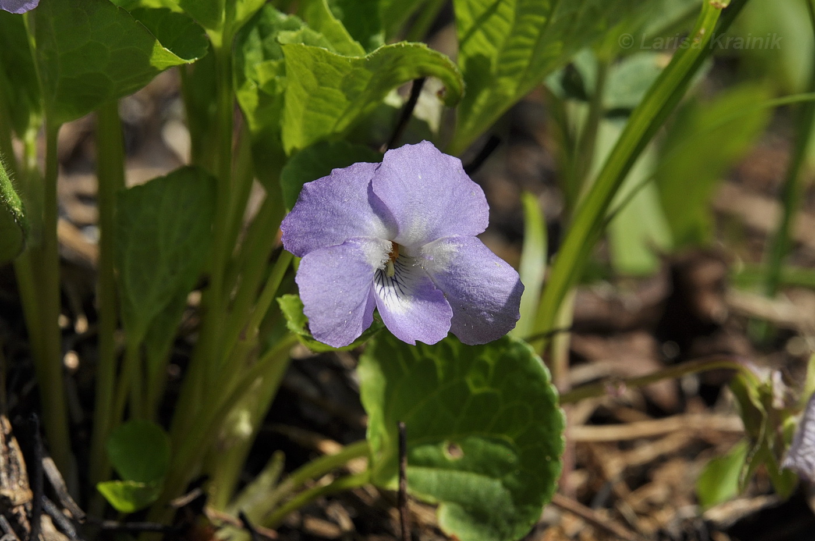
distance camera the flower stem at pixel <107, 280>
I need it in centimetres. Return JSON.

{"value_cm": 12.9}

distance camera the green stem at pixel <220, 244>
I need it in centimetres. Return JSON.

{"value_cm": 12.4}

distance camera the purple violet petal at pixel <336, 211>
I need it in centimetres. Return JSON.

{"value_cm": 10.3}

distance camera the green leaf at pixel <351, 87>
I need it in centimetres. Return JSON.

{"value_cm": 11.1}

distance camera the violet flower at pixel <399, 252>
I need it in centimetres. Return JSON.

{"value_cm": 11.0}

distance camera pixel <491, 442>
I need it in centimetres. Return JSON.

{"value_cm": 12.7}

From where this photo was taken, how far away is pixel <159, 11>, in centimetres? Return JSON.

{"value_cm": 11.2}

